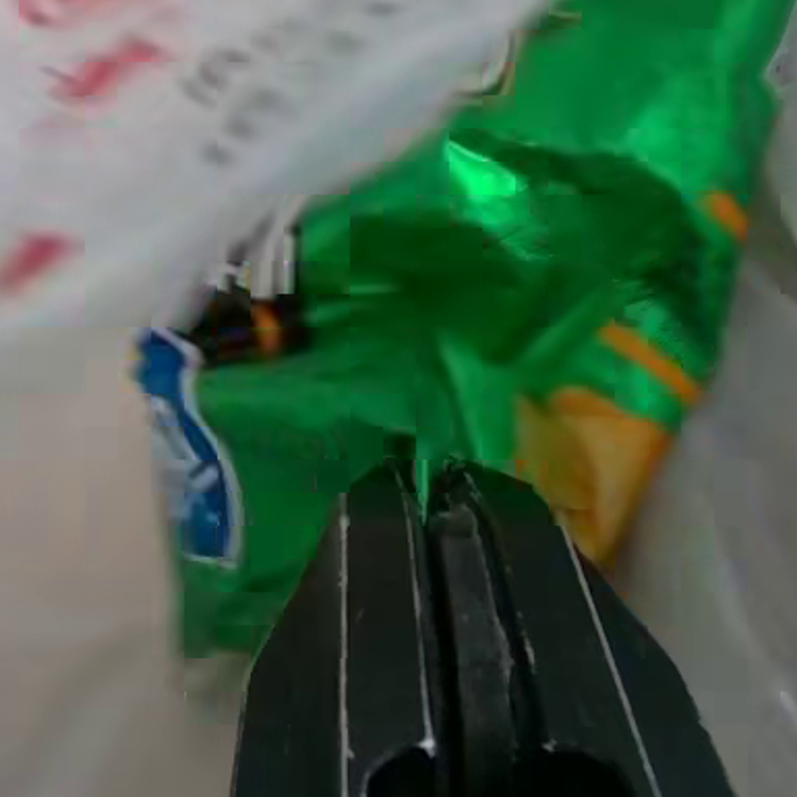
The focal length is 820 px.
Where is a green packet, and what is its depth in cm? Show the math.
Position in the image: (508, 303)
Edges: (395, 164), (647, 477)
Size in pixels = √((647 − 395)² + (477 − 164)²) = 402 px
Physical size ≈ 5.5 cm
Depth = focal length × physical size ÷ size in pixels = 820 × 5.5 ÷ 402 = 11.2 cm
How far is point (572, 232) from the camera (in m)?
0.107
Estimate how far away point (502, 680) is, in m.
0.062
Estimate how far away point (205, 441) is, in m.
0.123
